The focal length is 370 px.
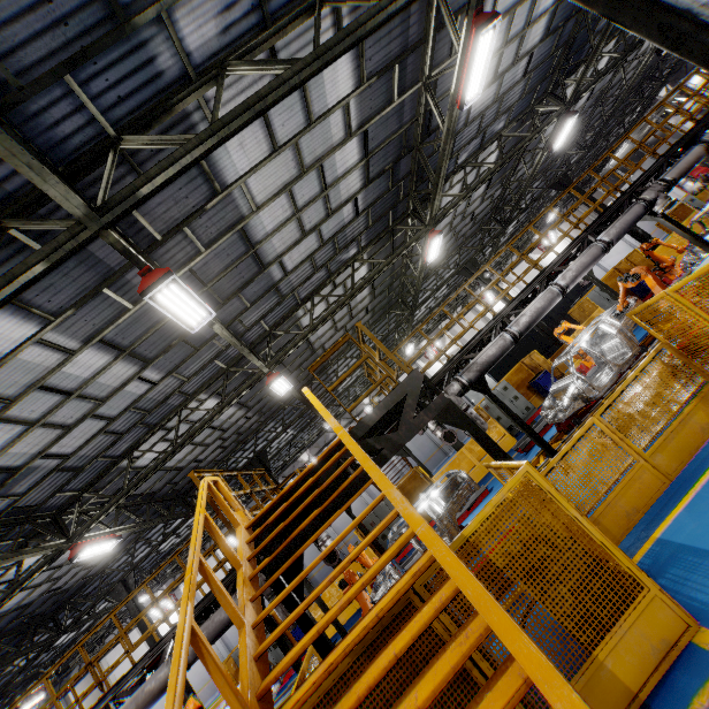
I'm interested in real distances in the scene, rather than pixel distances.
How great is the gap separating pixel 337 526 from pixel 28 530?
2412cm

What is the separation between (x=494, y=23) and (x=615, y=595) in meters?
9.23

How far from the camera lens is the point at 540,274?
36.7 feet

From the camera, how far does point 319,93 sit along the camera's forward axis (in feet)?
23.3

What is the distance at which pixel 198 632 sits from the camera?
128 inches

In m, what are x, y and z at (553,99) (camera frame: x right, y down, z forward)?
(7.77, -10.00, 14.42)

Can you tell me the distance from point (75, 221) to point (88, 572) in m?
18.7

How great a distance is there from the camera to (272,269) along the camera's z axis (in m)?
10.1

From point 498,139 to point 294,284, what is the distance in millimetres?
9824

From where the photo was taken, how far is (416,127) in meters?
10.1

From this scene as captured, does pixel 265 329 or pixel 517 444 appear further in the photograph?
pixel 517 444

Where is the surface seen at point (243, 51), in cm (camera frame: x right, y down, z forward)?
(-165, -449, 539)

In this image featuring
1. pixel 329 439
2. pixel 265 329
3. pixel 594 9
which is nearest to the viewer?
pixel 594 9

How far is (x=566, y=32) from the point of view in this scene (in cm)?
1234

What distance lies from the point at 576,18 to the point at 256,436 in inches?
820

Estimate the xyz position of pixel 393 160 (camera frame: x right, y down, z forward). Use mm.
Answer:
(1093, -5548, 10490)

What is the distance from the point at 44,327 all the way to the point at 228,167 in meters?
4.37

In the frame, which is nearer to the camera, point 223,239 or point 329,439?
point 223,239

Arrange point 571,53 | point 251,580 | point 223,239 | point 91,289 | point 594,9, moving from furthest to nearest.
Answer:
point 571,53, point 223,239, point 91,289, point 594,9, point 251,580

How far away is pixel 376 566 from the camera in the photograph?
348 cm

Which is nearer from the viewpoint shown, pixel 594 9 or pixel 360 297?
pixel 594 9

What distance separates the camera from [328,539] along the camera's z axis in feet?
43.8

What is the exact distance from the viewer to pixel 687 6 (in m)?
4.82
